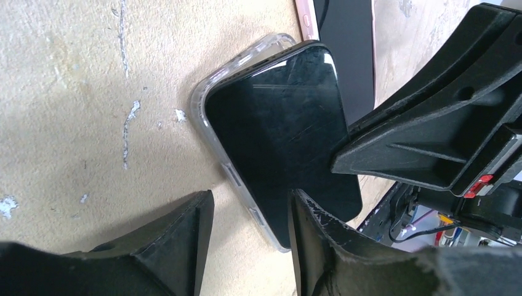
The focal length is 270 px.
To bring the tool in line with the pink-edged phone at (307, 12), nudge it right.
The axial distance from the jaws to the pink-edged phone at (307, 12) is 8.6 centimeters.
